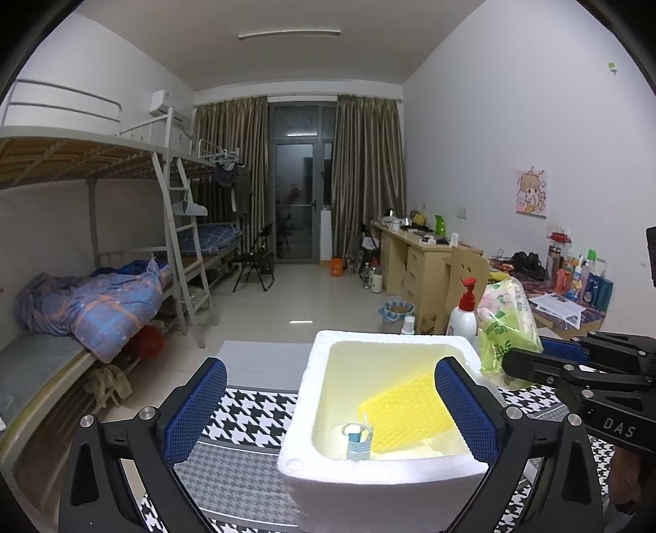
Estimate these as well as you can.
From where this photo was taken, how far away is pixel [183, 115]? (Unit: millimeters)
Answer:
2536 millimeters.
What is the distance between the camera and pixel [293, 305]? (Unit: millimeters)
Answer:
2494 millimeters.
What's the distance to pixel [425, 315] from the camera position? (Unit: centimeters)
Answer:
187.5 centimeters.
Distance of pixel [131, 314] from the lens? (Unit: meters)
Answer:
0.964 meters.
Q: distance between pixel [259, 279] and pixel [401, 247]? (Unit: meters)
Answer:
1.672 meters.
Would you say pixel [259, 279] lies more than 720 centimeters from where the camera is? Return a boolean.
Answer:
False
